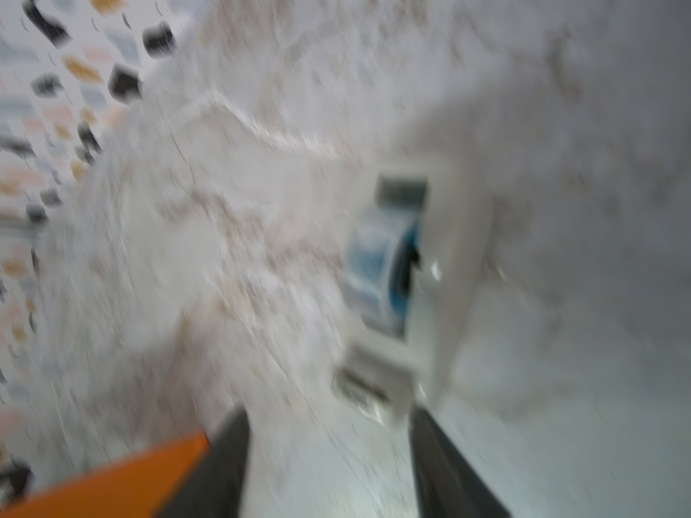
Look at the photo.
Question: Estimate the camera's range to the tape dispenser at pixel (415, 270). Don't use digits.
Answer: Twelve centimetres

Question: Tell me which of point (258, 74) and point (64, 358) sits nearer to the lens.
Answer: Point (258, 74)

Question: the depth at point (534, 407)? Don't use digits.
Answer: Thirteen centimetres

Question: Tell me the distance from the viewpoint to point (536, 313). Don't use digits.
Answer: Fourteen centimetres

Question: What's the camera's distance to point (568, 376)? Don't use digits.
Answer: Thirteen centimetres

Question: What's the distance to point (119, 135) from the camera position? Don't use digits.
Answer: Forty-two centimetres

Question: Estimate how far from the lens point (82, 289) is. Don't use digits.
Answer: Forty-five centimetres

